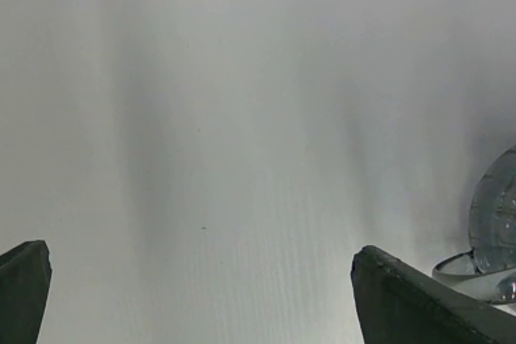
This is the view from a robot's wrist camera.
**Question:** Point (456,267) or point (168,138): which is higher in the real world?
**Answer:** Point (456,267)

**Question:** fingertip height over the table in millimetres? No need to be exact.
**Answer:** 182 millimeters

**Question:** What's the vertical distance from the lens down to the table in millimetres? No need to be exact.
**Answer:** 328 millimeters

